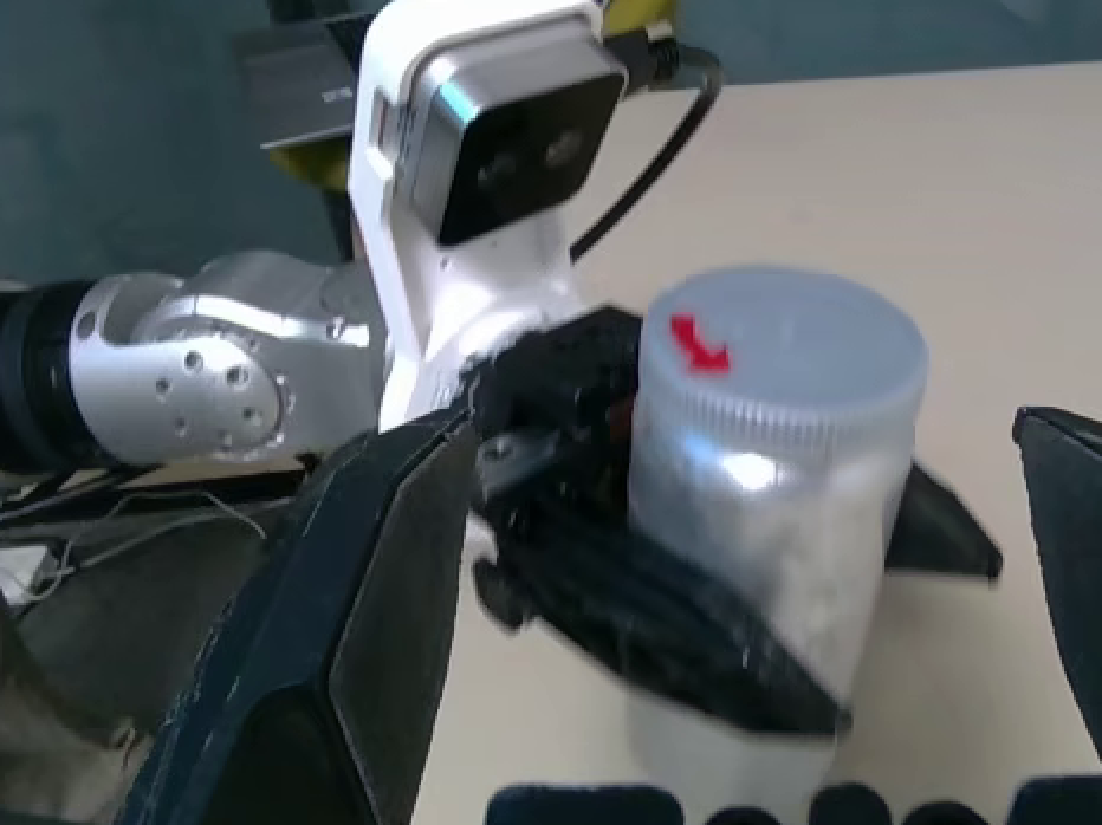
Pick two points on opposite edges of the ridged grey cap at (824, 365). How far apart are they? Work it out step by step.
Actual span ~ 5.3 cm
Endpoints: (641, 345), (925, 377)
Span in pixels = sqrt((925 - 641)**2 + (377 - 345)**2) = 286 px
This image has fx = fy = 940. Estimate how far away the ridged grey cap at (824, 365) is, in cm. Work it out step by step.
Depth = focal length * actual span / span in pixels = 940 * 5.3 / 286 = 17.4 cm
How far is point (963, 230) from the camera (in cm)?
54.9
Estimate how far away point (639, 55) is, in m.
0.227
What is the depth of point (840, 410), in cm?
16.3
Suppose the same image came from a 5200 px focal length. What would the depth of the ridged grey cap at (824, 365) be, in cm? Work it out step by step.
Depth = focal length * actual span / span in pixels = 5200 * 5.3 / 286 = 96.4 cm
